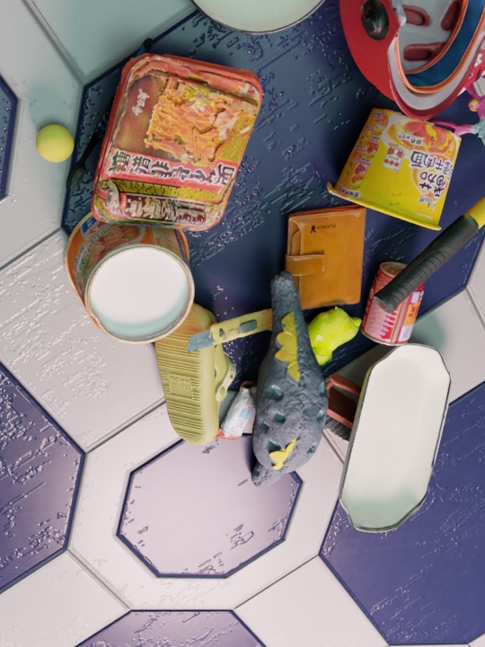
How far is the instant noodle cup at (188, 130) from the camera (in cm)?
88.3
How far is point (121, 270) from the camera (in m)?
0.888
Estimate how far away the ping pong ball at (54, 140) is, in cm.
89.0
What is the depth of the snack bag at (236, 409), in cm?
111.5
